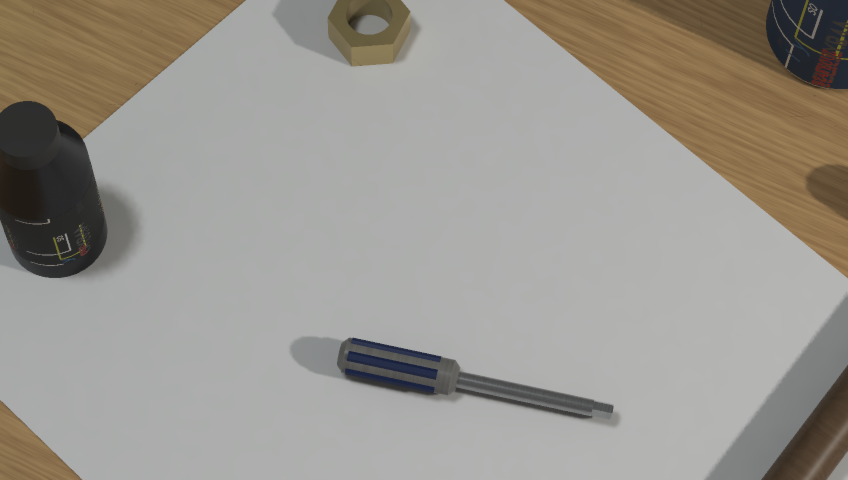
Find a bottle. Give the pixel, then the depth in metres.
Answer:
(48, 193), 1.018 metres

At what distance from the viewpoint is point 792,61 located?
1.139 metres

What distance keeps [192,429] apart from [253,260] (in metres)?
0.096

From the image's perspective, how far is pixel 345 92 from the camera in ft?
3.747

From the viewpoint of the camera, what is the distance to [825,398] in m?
1.050

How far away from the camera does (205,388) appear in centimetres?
106.7

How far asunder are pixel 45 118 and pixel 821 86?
41.5 centimetres

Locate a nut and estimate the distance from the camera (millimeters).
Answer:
(372, 44), 1131 millimeters

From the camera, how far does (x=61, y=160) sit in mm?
1016

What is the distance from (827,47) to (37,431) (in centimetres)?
44.8

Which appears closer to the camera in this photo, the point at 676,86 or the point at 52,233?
the point at 52,233

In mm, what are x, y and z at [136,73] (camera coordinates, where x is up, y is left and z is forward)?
(89, 154, 1146)

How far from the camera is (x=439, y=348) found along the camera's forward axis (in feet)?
3.539

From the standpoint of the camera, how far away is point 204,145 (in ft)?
3.697

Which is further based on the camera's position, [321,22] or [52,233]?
[321,22]

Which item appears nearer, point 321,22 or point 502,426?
point 502,426

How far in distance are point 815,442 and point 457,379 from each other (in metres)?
0.176

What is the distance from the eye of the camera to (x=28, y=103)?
3.306 feet

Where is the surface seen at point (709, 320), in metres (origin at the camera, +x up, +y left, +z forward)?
(-0.041, -0.145, 1.088)
